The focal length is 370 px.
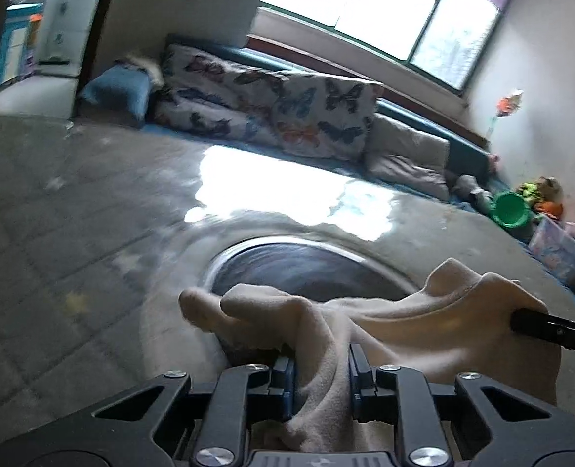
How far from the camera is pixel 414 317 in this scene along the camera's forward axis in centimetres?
17.8

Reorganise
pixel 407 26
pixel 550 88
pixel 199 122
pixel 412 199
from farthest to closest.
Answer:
1. pixel 407 26
2. pixel 550 88
3. pixel 199 122
4. pixel 412 199

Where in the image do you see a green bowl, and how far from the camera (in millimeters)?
(513, 207), 1979 millimeters

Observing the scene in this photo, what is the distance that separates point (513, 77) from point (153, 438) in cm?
315.2

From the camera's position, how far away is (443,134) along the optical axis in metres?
2.165

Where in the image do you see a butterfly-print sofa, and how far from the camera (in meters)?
(271,113), 1.705 meters

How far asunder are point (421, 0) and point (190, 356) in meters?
3.085

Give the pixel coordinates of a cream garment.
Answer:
(419, 335)

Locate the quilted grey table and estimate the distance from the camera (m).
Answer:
(24,222), 0.249 m

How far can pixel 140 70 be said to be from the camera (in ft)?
4.301

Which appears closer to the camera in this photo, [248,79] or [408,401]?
[408,401]

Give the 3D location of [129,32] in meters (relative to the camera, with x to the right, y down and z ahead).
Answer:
(-0.827, -1.035, 1.551)

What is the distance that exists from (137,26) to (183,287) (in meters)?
1.834

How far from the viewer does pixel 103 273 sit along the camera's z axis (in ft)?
0.798

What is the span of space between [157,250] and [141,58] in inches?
59.63

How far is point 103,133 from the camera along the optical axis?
44.0cm

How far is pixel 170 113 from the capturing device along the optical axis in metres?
1.424

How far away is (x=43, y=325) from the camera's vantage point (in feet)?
0.609

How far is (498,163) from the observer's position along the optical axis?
241.9cm

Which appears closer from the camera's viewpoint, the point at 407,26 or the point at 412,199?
the point at 412,199

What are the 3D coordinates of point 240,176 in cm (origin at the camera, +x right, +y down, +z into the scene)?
(-6.0, -7.2, 46.6)
